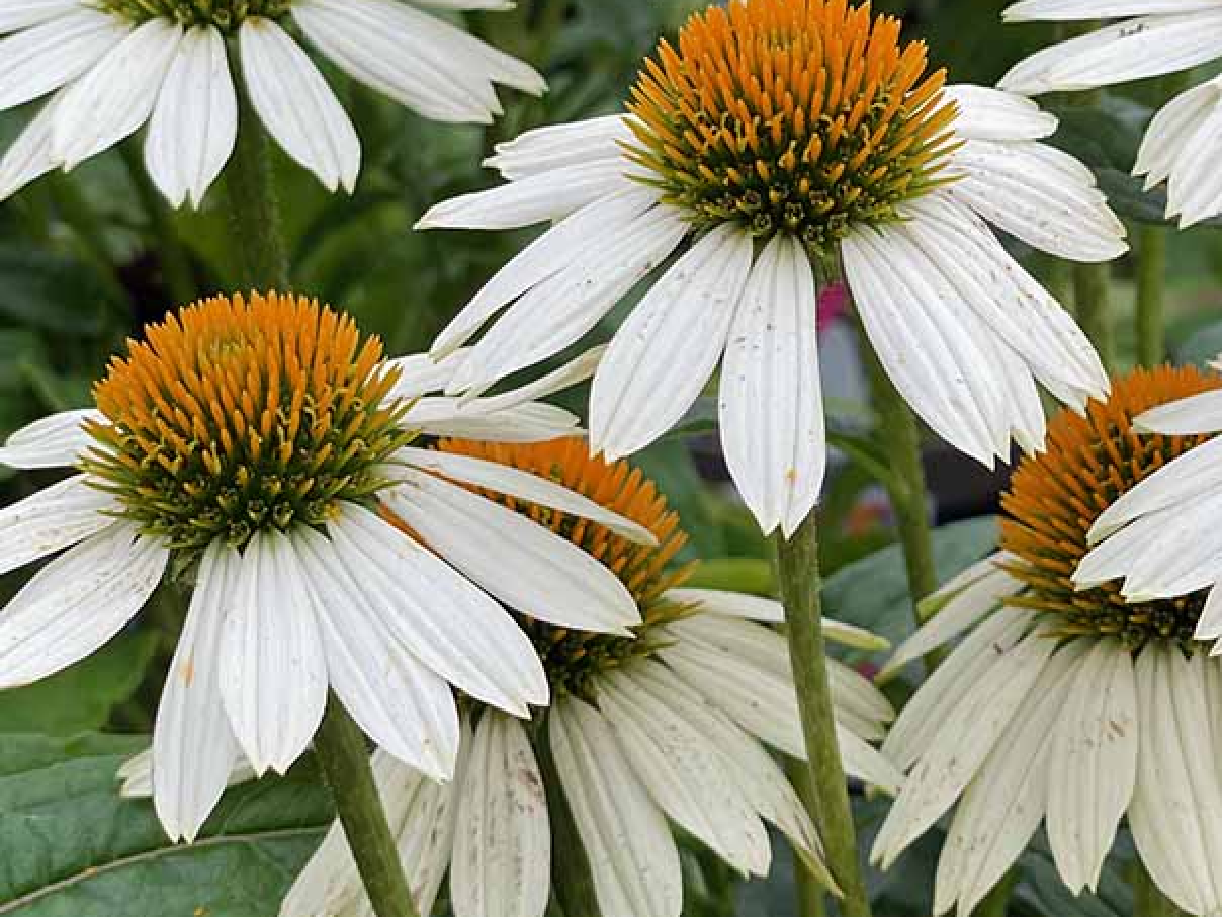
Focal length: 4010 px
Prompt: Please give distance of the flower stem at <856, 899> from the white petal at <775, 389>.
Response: About 6.9 centimeters apart.

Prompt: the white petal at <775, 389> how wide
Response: The white petal at <775, 389>: about 1.0 centimeters.

